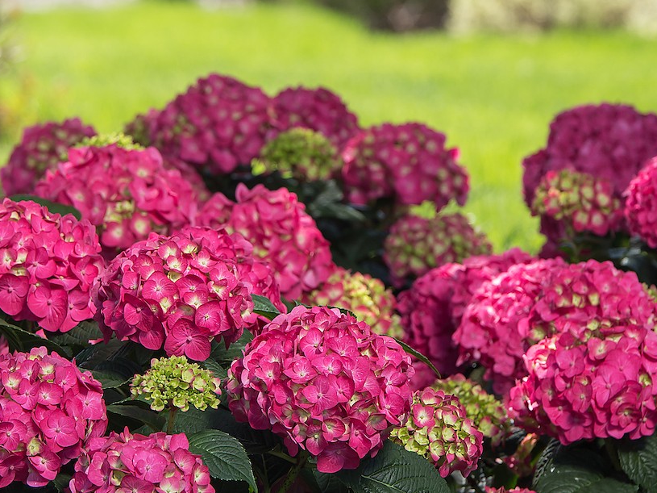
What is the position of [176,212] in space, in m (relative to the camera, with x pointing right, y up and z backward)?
(-0.26, 0.06, -2.43)

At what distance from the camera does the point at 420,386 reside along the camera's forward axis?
2581 mm

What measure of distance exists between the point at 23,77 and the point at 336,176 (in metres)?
5.12

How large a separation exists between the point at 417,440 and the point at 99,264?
54 centimetres

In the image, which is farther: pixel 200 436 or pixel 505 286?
pixel 505 286

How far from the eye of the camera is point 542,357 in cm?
227

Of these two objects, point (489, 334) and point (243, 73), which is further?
point (243, 73)

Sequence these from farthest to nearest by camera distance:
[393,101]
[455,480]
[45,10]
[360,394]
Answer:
1. [45,10]
2. [393,101]
3. [455,480]
4. [360,394]

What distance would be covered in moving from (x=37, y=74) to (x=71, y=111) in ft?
6.54

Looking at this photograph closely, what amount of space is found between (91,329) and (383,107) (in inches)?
200

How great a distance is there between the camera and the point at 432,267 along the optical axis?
2.86 meters

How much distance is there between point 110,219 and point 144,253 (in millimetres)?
386

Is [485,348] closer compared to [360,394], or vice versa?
[360,394]

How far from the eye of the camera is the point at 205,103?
2.95 meters

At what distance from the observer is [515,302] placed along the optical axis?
2.49 meters

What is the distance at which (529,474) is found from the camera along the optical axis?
2469mm

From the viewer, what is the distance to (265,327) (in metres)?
2.02

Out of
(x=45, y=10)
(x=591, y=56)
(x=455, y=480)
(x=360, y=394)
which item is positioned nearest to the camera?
(x=360, y=394)

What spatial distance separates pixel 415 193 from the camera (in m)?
2.96

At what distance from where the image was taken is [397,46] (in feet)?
32.9

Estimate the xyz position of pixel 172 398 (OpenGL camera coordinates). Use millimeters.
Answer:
(-202, -196, -1854)

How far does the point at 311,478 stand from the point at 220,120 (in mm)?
1047

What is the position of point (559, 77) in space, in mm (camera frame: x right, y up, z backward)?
(1283, 947, -8308)
